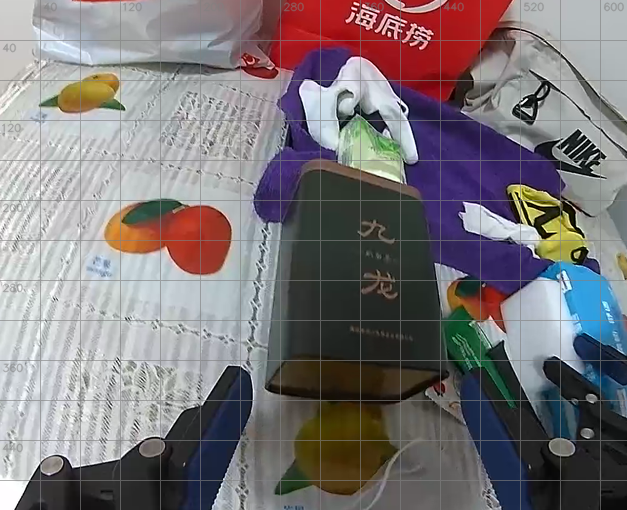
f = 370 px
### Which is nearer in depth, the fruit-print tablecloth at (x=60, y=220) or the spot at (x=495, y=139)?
The fruit-print tablecloth at (x=60, y=220).

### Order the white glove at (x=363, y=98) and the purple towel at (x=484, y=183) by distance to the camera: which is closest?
The white glove.

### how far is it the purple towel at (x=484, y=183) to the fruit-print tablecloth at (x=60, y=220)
0.401 metres.

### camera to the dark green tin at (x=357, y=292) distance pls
0.166 metres.

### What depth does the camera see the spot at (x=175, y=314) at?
0.198 metres.

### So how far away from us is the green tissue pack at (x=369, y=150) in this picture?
0.268 metres.

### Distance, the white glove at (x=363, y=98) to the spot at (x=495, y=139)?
0.206 metres.

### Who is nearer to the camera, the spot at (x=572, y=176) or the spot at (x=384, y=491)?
The spot at (x=384, y=491).

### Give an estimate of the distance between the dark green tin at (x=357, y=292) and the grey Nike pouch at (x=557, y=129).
0.411 metres.

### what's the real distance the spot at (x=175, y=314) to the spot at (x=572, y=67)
0.515 metres.

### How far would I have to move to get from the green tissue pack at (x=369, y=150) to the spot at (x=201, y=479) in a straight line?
0.244 metres.

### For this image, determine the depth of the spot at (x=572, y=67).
0.351 metres.

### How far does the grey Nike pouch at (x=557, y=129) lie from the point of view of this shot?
0.389 metres.

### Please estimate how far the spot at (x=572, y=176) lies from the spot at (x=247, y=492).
0.537 metres.

